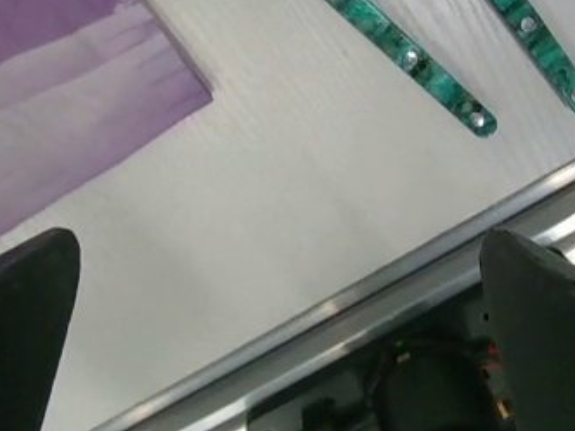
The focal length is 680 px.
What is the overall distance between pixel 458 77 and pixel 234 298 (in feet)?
0.518

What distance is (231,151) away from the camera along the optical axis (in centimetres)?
31.1

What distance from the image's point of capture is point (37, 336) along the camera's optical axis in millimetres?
127

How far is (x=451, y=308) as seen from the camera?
36.7cm

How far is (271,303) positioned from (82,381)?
112 millimetres

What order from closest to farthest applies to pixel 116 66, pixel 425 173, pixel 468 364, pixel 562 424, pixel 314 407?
pixel 562 424
pixel 116 66
pixel 425 173
pixel 468 364
pixel 314 407

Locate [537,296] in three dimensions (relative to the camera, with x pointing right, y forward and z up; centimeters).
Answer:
(4.3, 11.9, -1.4)

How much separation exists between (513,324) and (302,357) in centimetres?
25.8

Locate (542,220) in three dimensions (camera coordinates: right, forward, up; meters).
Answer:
(0.131, 0.348, -0.002)

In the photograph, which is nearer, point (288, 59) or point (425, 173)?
point (288, 59)

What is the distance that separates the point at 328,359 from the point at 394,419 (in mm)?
54

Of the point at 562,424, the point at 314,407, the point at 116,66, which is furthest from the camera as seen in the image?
the point at 314,407

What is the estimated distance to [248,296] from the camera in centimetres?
35.7

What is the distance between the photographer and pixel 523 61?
0.985 ft

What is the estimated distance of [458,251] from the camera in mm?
355

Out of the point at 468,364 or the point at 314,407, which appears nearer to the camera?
the point at 468,364

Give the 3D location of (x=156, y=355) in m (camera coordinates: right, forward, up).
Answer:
(-0.070, 0.372, -0.074)

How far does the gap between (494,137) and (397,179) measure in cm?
5.0

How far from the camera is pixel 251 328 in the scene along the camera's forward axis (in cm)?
36.8

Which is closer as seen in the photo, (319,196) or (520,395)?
(520,395)

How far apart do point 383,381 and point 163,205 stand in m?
0.147

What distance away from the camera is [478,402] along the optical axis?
335 millimetres

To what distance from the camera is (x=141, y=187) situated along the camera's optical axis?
1.038 ft
